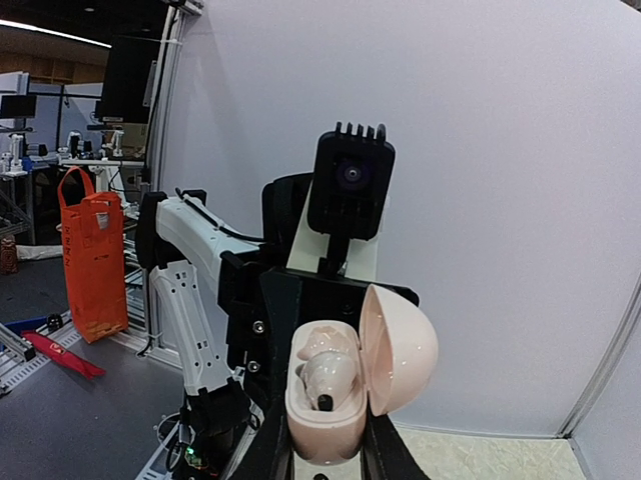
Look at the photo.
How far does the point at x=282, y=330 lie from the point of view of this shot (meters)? 0.129 m
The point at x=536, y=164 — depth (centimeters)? 49.0 cm
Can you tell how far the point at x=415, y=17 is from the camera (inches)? 18.2 in
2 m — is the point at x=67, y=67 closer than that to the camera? Nope
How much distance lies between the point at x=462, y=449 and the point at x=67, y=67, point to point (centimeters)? 583.3 cm
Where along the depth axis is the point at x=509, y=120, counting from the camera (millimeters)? 481 mm
